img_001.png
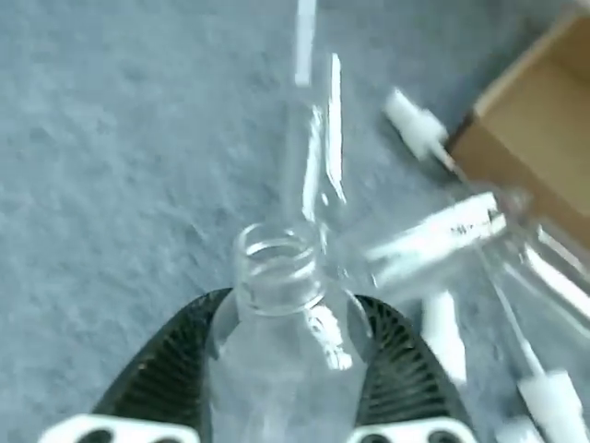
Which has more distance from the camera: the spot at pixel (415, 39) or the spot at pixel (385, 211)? The spot at pixel (415, 39)
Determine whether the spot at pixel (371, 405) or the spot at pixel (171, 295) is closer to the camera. The spot at pixel (371, 405)
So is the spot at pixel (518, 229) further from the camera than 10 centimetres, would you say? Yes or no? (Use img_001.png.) Yes
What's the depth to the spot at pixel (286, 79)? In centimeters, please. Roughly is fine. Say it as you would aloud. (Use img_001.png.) Twenty-seven centimetres
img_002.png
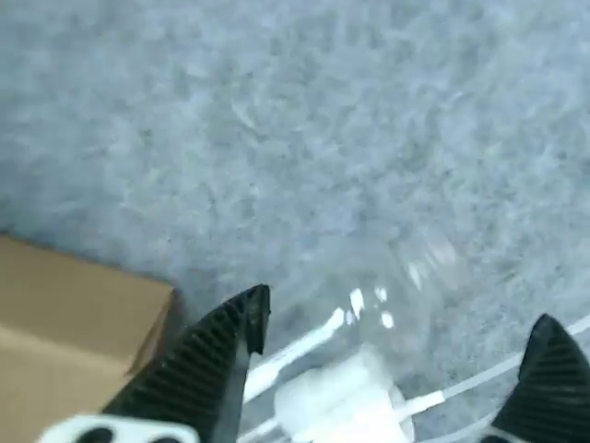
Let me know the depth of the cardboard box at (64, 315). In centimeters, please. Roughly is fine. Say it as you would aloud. Twelve centimetres
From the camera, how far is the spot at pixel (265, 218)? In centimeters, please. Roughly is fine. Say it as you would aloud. Fourteen centimetres
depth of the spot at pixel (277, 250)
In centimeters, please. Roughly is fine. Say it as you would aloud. Fourteen centimetres
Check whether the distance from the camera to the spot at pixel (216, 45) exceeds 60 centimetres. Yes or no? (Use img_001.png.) No
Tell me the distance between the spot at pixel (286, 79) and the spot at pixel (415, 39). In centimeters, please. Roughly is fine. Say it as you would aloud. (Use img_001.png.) Eleven centimetres
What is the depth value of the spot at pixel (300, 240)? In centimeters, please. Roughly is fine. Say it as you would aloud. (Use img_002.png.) Fourteen centimetres
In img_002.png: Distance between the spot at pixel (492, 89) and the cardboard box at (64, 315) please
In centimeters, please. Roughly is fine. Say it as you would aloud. Fourteen centimetres
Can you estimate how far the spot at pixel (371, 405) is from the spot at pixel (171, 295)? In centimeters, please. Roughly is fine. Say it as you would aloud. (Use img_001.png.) Fourteen centimetres
